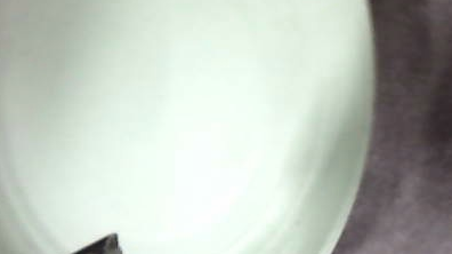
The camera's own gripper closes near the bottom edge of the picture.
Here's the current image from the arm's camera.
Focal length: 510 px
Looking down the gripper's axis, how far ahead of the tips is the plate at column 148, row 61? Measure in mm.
76 millimetres ahead.

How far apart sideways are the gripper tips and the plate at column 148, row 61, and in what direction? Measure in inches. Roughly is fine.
My estimate is 2 inches to the left.

